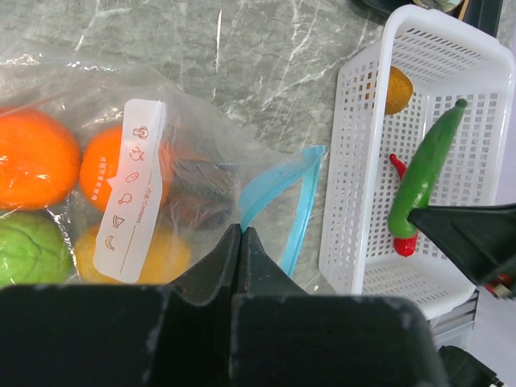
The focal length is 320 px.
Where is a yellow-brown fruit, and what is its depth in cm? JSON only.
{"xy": [397, 89], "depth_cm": 38.6}
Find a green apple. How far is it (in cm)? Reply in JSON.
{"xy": [28, 250], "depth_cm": 21.9}
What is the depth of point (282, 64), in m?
0.358
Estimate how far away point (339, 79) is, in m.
0.386
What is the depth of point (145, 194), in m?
0.212
